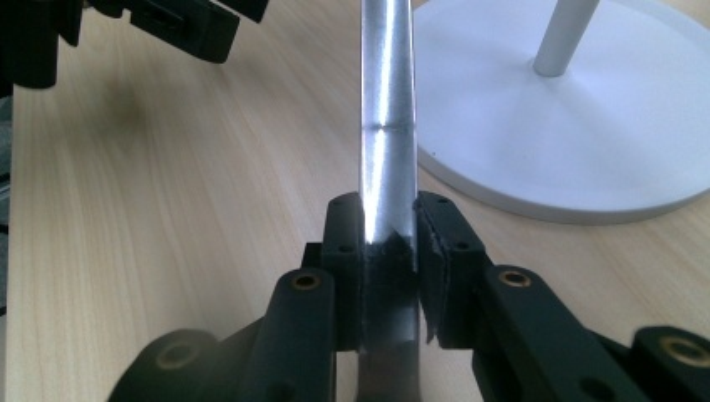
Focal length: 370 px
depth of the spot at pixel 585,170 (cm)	18.1
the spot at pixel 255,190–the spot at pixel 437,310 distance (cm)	15.3
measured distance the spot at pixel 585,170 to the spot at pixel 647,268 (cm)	5.2
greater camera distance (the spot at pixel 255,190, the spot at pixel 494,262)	spot at pixel 255,190
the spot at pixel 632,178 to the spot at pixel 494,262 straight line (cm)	8.0
